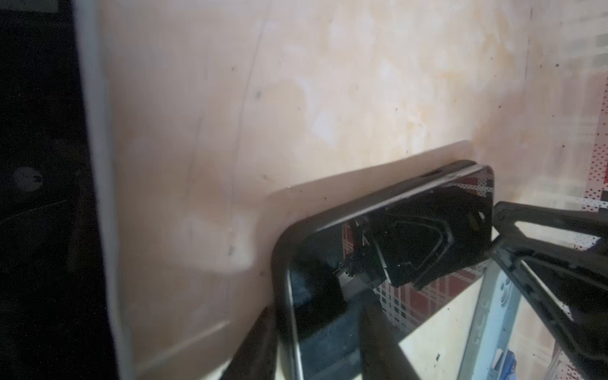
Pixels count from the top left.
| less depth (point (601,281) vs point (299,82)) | point (299,82) |
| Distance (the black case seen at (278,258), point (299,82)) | 0.060 m |
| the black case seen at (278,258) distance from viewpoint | 0.092 m |
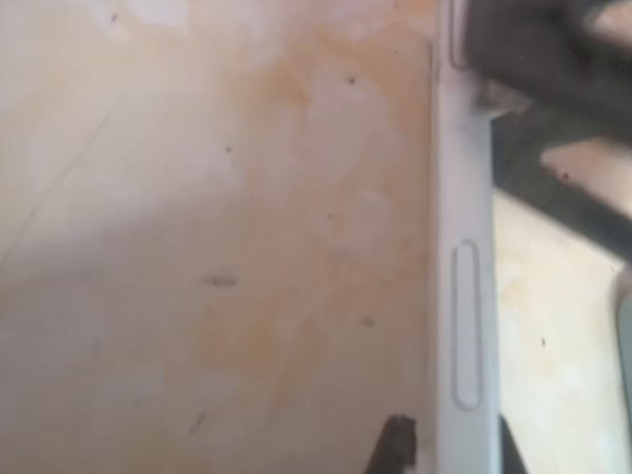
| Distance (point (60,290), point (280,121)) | 0.053 m |
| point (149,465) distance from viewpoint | 0.109 m |
